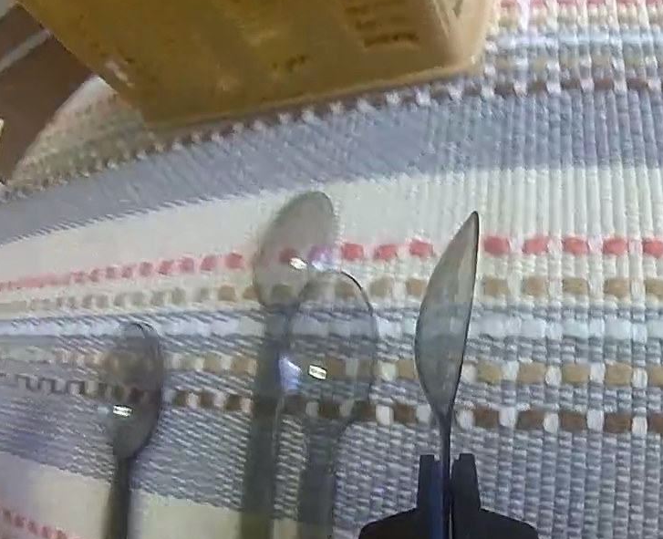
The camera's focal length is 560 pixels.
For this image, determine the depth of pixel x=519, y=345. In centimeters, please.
It's 16.1 cm away.
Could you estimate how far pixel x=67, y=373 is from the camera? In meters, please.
Roughly 0.249 m.
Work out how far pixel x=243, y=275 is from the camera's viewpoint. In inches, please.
Maybe 8.7 in.
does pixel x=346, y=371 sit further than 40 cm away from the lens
No
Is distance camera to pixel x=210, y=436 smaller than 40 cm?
Yes
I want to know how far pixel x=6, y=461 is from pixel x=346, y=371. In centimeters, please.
Estimated: 20.3 cm.
